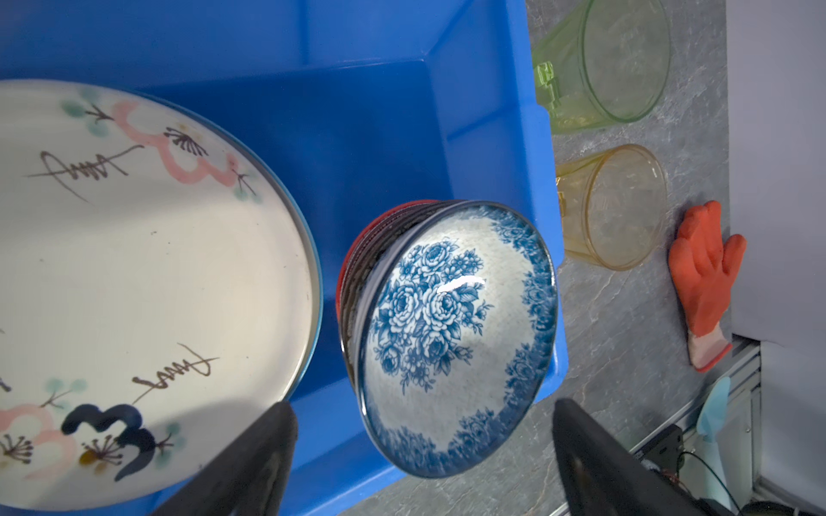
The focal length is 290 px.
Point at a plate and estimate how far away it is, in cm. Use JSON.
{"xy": [161, 276], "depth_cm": 16.3}
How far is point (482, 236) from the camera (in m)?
0.157
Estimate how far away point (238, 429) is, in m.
0.173
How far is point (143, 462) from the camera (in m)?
0.163
